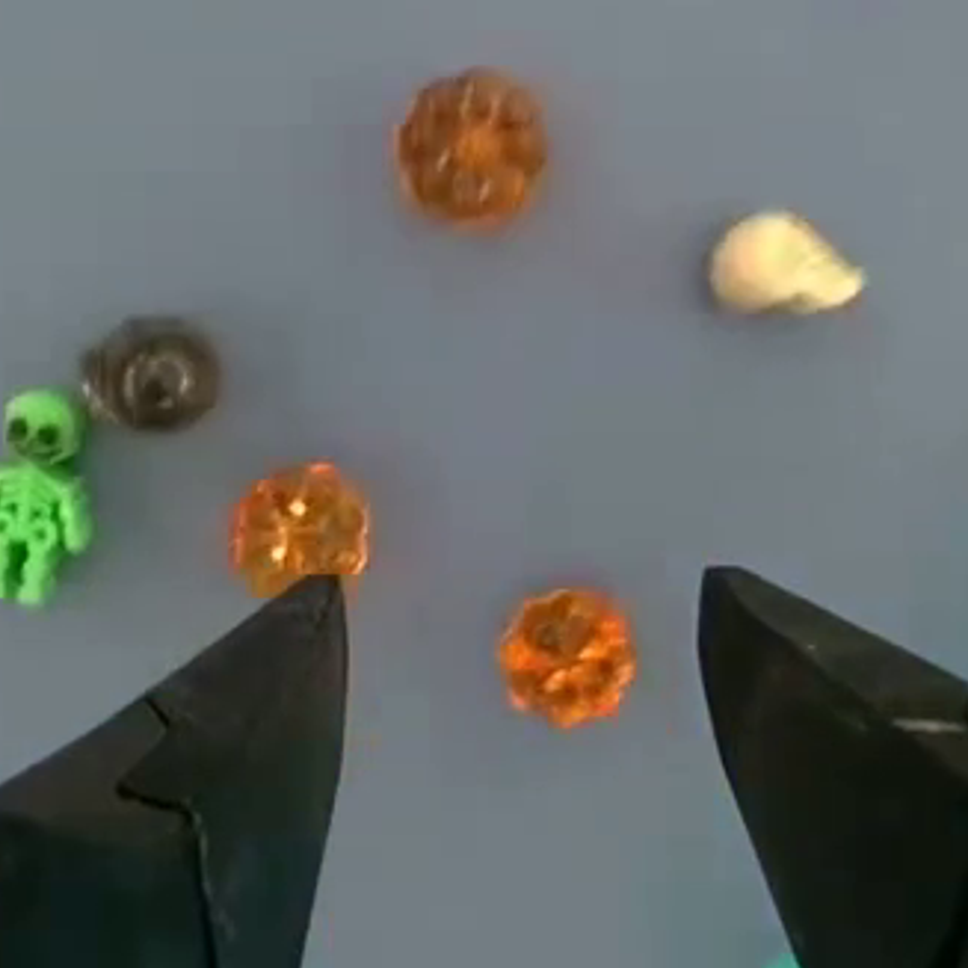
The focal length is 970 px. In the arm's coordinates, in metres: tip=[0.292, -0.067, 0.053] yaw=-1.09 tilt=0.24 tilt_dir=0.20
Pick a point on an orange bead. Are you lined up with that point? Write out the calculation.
Orange bead: at (563, 655)
Spot straight below the gripper: (461, 528)
Gap right in the picture ≈ 0.018 m
Gap up in the picture ≈ -0.022 m
Picture right, in the arm's axes = (cos(yaw), sin(yaw)) = (cos(-1.09), sin(-1.09)) = (0.462, -0.887)
Picture up, in the arm's axes = (-sin(yaw), cos(yaw)) = (0.887, 0.462)
Move = gap right * picture right + gap up * picture up = 0.018 * (0.462, -0.887) + (-0.022) * (0.887, 0.462) = (-0.011, -0.026) m
New position = tip + move = (0.292, -0.067) + (-0.011, -0.026) = (0.281, -0.093) m
Length of the move = sqrt((-0.011)^2 + (-0.026)^2) = 0.028 m
Lined up (within 0.02 m)? 0.028 >= 0.02, so no
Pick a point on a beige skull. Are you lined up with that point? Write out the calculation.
Beige skull: at (782, 264)
Spot straight below the gripper: (461, 528)
Gap right in the picture ≈ 0.049 m
Gap up in the picture ≈ 0.044 m
Picture right, in the arm's axes = (cos(yaw), sin(yaw)) = (cos(-1.09), sin(-1.09)) = (0.462, -0.887)
Picture up, in the arm's axes = (-sin(yaw), cos(yaw)) = (0.887, 0.462)
Move = gap right * picture right + gap up * picture up = 0.049 * (0.462, -0.887) + 0.044 * (0.887, 0.462) = (0.062, -0.023) m
New position = tip + move = (0.292, -0.067) + (0.062, -0.023) = (0.354, -0.090) m
Length of the move = sqrt(0.062^2 + (-0.023)^2) = 0.066 m
Lined up (within 0.02 m)? 0.066 >= 0.02, so no
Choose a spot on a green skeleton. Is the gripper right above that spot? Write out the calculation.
Green skeleton: at (28, 513)
Spot straight below the gripper: (461, 528)
Gap right in the picture ≈ -0.070 m
Gap up in the picture ≈ 0.005 m
Picture right, in the arm's axes = (cos(yaw), sin(yaw)) = (cos(-1.09), sin(-1.09)) = (0.462, -0.887)
Picture up, in the arm's axes = (-sin(yaw), cos(yaw)) = (0.887, 0.462)
Move = gap right * picture right + gap up * picture up = -0.070 * (0.462, -0.887) + 0.005 * (0.887, 0.462) = (-0.028, 0.064) m
New position = tip + move = (0.292, -0.067) + (-0.028, 0.064) = (0.264, -0.003) m
Length of the move = sqrt((-0.028)^2 + 0.064^2) = 0.070 m
Lined up (within 0.02 m)? 0.070 >= 0.02, so no
